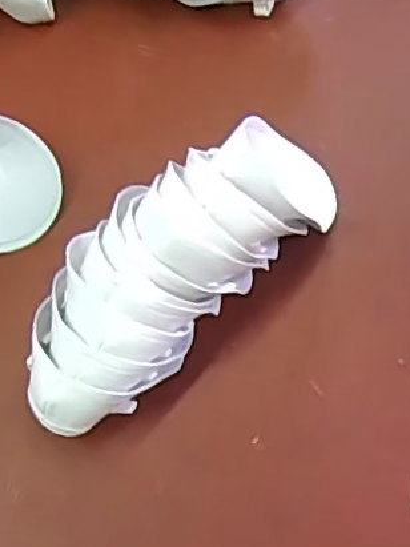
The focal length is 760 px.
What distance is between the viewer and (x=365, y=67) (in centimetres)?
82.0

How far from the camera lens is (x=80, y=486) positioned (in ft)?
1.956

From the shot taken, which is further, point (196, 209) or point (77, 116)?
point (77, 116)

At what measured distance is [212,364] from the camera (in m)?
0.640

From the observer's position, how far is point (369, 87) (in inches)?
31.72

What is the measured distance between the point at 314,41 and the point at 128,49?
0.645 ft

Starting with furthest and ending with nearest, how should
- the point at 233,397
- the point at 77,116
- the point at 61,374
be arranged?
the point at 77,116 → the point at 233,397 → the point at 61,374

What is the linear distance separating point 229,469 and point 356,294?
0.192m

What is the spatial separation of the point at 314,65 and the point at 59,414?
45.9cm

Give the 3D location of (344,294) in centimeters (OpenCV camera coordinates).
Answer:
(12.3, 2.0, 67.7)

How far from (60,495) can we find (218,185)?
0.278 m

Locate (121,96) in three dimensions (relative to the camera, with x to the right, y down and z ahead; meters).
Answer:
(-0.085, -0.179, 0.787)

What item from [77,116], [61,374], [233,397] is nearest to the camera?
[61,374]

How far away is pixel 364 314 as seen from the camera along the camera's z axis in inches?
26.48

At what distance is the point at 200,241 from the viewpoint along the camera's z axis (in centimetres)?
59.1

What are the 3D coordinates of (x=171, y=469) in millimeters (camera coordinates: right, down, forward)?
(-28, 161, 610)

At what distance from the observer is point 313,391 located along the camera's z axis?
0.652 meters

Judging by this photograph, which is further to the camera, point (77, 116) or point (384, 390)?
point (77, 116)

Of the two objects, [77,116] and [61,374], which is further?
[77,116]

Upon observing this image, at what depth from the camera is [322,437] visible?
0.643 meters

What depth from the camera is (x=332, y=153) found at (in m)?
0.760

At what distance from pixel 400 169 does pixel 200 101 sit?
8.26 inches

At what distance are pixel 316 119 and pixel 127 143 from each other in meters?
0.192
